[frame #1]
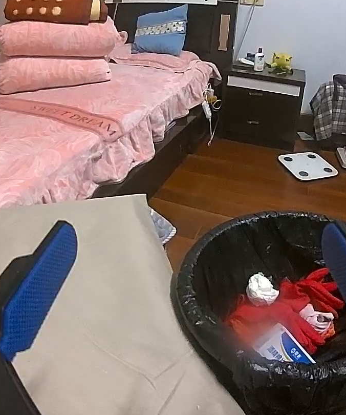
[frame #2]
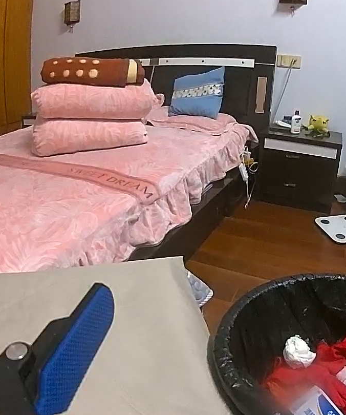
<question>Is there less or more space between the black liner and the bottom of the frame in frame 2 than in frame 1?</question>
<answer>less</answer>
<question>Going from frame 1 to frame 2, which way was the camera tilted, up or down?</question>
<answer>up</answer>
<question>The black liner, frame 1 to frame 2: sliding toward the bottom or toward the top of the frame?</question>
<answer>toward the bottom</answer>
